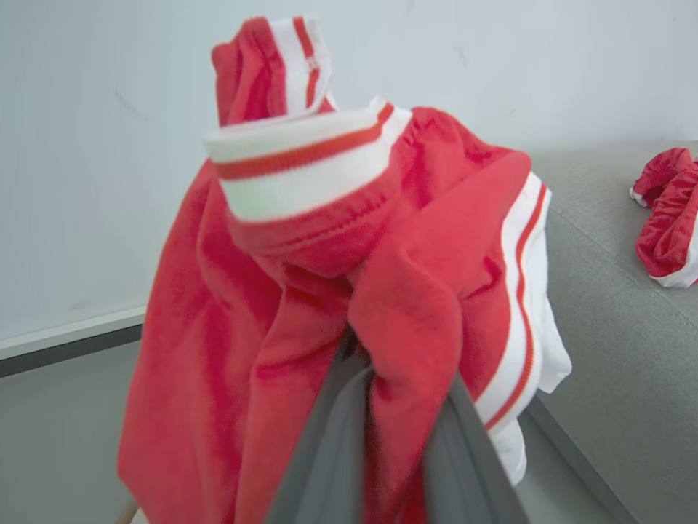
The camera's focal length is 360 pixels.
Is the separation between point [647, 497] and the camera under 28 cm?

no

Camera-to-point [93, 153] range?

about 39.8 cm

How far away does point [622, 474] sit from the point where this was shot?

about 39.0 cm

From where this photo was taken, how far away is point [197, 105]?

about 41.2 cm

How far away from the viewer does point [137, 217] sit?

about 46.6 cm

Give me the range from the camera to point [459, 46].

about 50.1 cm

Estimate the true distance between point [647, 497] and point [142, 185].

about 70.9 cm

